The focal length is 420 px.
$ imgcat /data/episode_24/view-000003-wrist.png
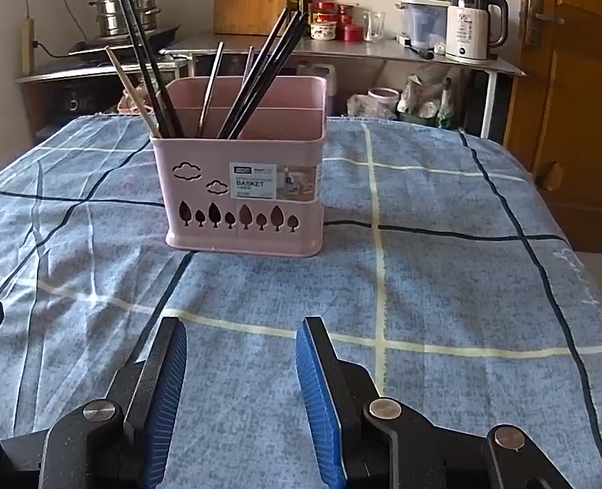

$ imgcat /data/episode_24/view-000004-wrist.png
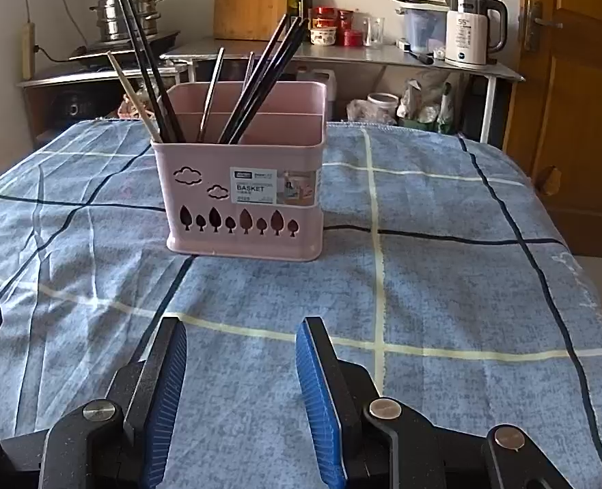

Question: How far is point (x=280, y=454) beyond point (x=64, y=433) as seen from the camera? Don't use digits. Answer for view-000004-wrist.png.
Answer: sixteen centimetres

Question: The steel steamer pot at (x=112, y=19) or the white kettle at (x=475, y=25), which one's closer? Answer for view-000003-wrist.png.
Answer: the white kettle

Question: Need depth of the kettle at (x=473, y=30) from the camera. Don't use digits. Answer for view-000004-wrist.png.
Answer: one hundred nine centimetres

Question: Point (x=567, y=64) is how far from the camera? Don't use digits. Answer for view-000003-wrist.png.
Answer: one hundred seventeen centimetres

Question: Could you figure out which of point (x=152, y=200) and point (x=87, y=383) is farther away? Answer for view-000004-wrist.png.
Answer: point (x=152, y=200)

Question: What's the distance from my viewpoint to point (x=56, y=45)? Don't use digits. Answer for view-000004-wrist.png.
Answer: one hundred forty-three centimetres

